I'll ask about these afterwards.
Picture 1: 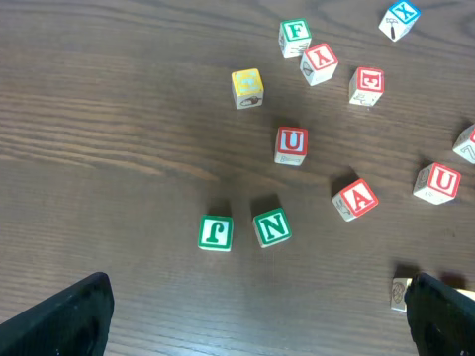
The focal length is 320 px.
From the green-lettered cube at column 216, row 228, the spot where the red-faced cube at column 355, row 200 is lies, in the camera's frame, 134 mm right, 24 mm up and 14 mm forward.
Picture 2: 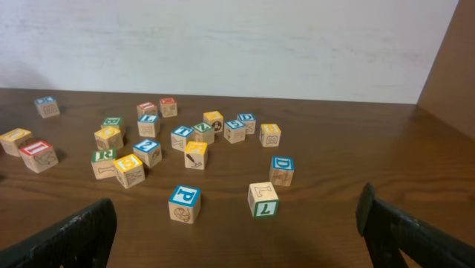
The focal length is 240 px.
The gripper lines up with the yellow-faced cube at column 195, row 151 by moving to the left.
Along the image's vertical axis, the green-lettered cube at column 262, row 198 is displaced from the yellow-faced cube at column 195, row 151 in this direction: down.
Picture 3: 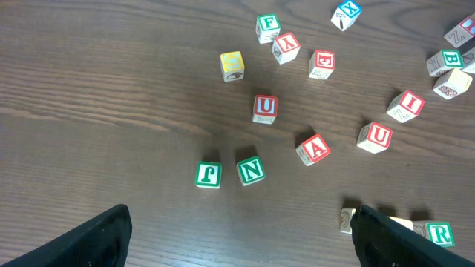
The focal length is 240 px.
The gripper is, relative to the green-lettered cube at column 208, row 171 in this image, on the right.
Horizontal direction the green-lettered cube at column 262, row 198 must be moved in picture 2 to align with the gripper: left.
